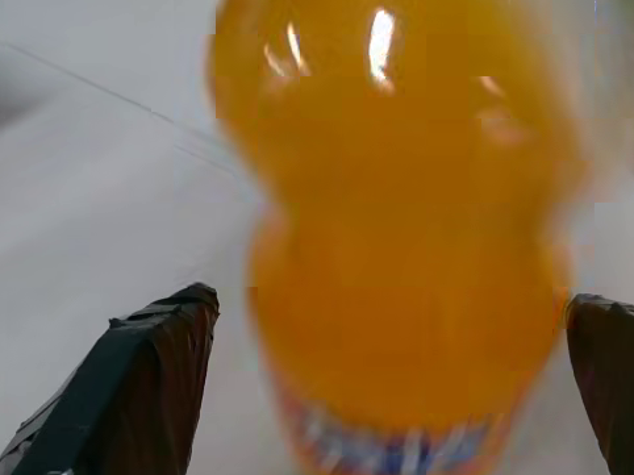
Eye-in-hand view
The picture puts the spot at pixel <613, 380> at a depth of 80 mm.
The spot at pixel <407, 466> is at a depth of 100 mm.
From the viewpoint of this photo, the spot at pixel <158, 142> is 223 mm away.
